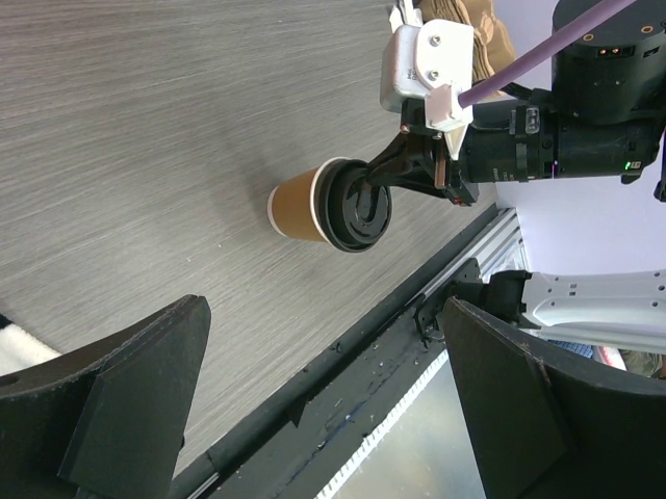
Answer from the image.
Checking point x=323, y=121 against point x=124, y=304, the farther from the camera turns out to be point x=323, y=121.
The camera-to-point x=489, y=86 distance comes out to 19cm.
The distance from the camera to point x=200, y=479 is 40cm.
